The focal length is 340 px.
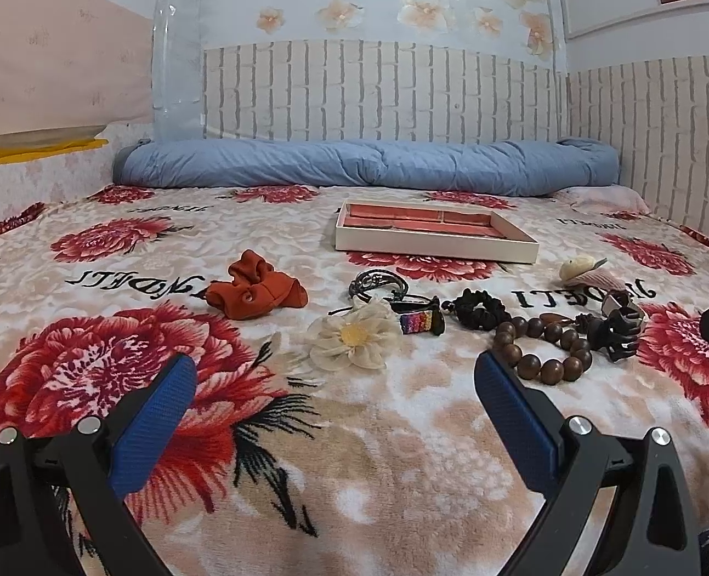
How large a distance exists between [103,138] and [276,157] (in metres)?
0.689

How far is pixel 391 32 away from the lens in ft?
3.936

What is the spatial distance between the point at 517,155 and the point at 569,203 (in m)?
0.259

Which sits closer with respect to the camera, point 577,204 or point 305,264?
point 305,264

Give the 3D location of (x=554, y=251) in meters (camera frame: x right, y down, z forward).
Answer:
(0.362, -0.058, 0.534)

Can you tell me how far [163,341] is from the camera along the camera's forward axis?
0.253m

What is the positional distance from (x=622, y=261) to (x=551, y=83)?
4.416 feet

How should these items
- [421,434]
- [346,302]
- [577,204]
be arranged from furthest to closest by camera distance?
[577,204] > [346,302] > [421,434]

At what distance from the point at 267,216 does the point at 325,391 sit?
0.528 meters

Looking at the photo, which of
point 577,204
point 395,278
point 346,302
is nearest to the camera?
point 346,302

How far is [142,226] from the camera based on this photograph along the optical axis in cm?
57.2

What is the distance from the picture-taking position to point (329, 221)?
0.659m

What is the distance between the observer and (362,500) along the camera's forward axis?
0.472 feet

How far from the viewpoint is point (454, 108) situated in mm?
1360

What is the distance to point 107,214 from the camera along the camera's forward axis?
2.320ft

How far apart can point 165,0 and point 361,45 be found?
100.3 centimetres

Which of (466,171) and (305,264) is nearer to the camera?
(305,264)

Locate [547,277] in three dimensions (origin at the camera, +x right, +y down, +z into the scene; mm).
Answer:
(292, -11, 454)

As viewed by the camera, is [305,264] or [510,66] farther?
[510,66]

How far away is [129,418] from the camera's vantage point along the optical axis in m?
0.067

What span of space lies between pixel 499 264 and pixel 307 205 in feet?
1.557

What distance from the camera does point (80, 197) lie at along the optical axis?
0.835m

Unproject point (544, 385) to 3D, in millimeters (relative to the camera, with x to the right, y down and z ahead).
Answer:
(144, 76, 221)
